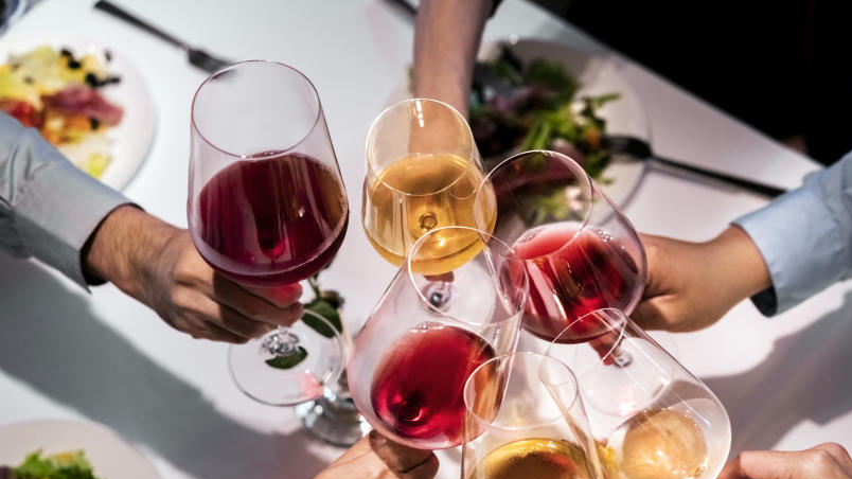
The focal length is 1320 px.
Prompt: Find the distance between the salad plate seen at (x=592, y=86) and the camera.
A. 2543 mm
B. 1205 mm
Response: B

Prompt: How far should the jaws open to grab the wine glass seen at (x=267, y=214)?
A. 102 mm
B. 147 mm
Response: A

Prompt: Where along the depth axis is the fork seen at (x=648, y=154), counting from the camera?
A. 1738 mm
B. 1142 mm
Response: B

